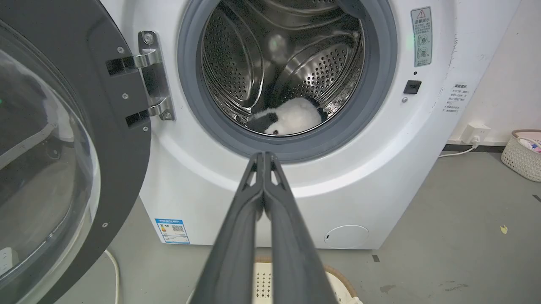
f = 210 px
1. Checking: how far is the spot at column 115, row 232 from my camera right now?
The camera is 333 mm from the spot at column 115, row 232.
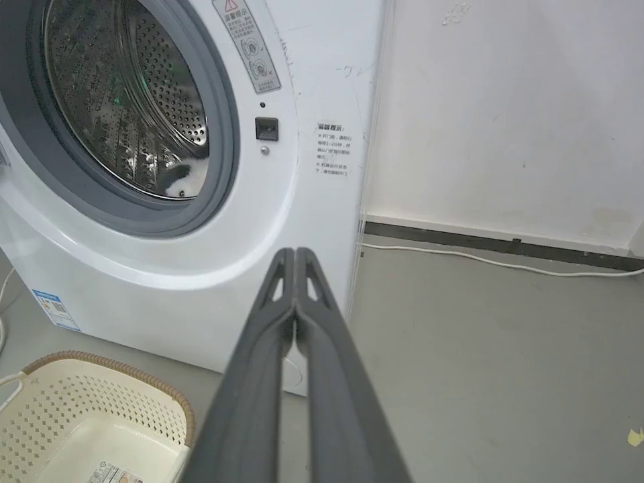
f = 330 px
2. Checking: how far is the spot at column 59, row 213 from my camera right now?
The camera is 479 mm from the spot at column 59, row 213.
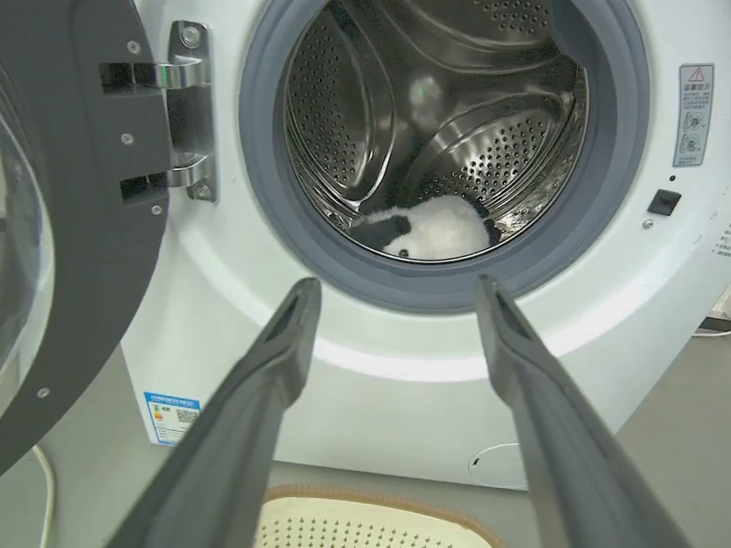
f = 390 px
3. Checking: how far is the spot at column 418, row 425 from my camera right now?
The camera is 488 mm from the spot at column 418, row 425.
